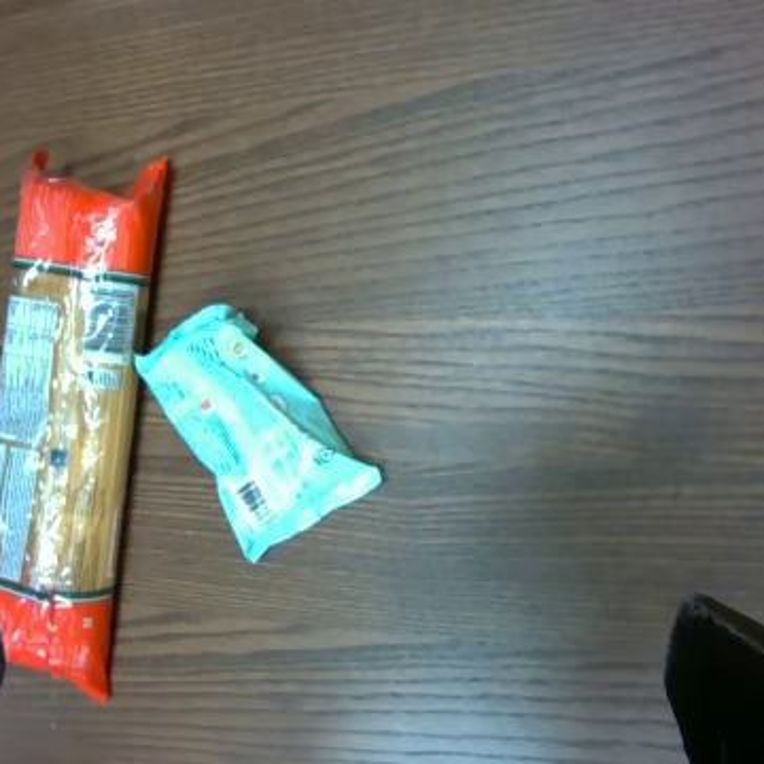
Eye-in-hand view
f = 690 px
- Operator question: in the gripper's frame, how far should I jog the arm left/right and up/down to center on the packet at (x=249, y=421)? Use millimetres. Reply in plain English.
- The in-plane displacement from the gripper axis to the packet at (x=249, y=421) amounts to 44 millimetres to the left and 98 millimetres down.
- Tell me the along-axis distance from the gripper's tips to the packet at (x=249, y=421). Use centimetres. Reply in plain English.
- Ignoring sideways offset, the packet at (x=249, y=421) is ahead of the fingertips along the gripper's pointing direction by 24.6 centimetres.
